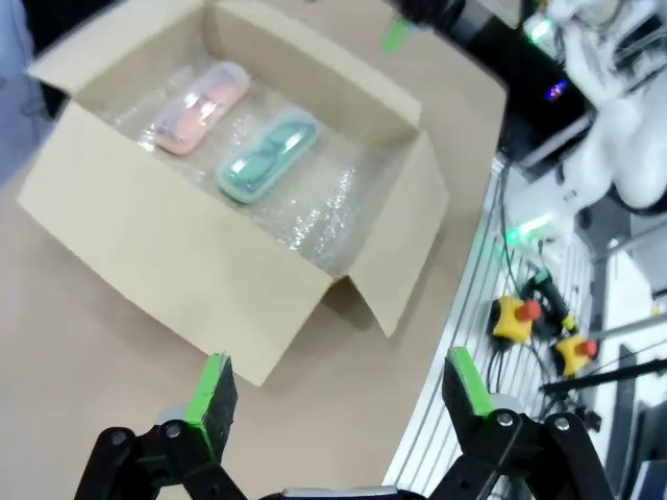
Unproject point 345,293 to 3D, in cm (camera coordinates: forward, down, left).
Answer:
(46.3, 4.6, -1.6)

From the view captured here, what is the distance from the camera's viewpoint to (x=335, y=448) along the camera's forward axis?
15.39 inches

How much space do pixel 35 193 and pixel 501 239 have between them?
865 mm

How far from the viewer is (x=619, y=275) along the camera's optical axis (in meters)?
0.93

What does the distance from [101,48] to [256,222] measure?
29.9 centimetres

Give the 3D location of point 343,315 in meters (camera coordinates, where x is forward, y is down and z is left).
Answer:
(0.452, 0.072, -0.013)

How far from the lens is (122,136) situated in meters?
0.32

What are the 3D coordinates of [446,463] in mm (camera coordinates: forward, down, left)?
(583, 369, -203)

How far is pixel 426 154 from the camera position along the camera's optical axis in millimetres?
468

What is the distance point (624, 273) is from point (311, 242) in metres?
1.08

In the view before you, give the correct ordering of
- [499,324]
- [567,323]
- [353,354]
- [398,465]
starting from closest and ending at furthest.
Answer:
[353,354] < [398,465] < [499,324] < [567,323]

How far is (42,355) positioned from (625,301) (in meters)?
1.35

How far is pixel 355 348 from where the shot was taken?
0.44 m

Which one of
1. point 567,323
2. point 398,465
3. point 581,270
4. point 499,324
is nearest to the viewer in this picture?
point 398,465

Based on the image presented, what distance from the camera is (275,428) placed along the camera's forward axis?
14.82 inches

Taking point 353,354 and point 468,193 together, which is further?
point 468,193

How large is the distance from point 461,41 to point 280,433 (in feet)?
8.83

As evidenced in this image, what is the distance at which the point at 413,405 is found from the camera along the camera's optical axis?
1.456 ft

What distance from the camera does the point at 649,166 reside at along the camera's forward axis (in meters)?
0.52

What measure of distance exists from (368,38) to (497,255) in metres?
0.54

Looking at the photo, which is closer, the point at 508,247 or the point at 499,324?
the point at 499,324

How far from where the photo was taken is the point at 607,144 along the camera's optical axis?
609mm

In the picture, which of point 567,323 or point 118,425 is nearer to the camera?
point 118,425
